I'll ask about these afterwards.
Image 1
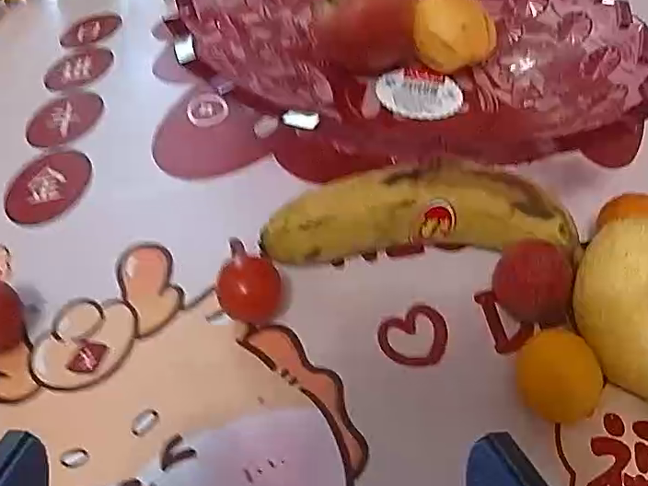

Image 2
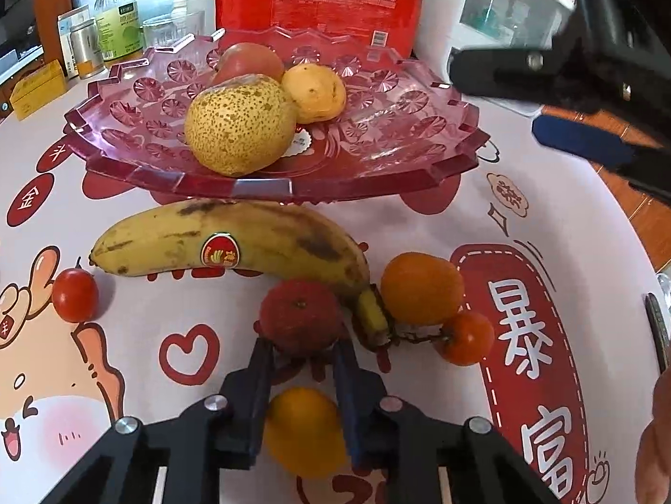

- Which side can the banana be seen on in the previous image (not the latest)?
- Right.
